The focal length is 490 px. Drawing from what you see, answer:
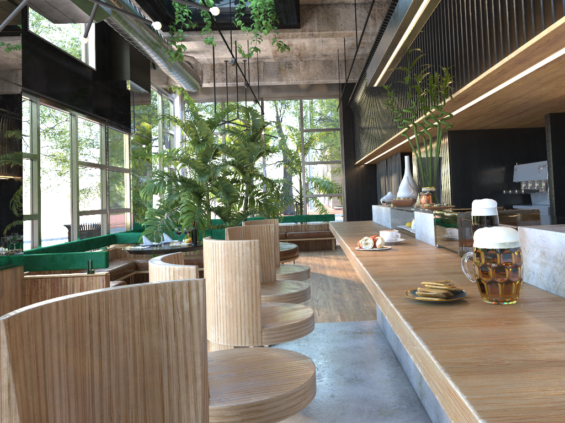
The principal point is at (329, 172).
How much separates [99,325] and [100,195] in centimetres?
721

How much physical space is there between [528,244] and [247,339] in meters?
1.40

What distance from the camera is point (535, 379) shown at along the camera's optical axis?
660 mm

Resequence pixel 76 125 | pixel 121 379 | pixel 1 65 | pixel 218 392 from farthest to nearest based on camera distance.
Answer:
pixel 76 125 → pixel 1 65 → pixel 218 392 → pixel 121 379

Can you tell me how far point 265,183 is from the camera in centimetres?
884

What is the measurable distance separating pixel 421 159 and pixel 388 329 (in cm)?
135

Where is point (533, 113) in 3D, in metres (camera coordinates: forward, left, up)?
(4.76, -1.99, 0.58)

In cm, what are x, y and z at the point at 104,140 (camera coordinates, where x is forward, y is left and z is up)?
(770, 353, 51)

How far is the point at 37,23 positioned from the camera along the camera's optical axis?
5832 millimetres

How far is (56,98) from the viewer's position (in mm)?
6057

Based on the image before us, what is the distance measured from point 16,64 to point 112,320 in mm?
4684

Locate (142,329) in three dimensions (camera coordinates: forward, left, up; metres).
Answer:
(1.13, 0.43, -0.36)

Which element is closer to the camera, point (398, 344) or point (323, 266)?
point (398, 344)

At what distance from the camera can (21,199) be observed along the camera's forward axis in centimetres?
475

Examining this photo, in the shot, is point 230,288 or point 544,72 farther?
point 544,72

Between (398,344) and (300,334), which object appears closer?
(300,334)

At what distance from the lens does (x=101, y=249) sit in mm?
7257

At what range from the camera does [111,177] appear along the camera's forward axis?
774 centimetres

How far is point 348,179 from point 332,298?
5949 mm

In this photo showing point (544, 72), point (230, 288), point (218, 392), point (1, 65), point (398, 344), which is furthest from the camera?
point (1, 65)

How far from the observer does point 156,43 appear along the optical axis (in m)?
7.08

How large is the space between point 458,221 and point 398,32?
1.59m

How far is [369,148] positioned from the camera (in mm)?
9333
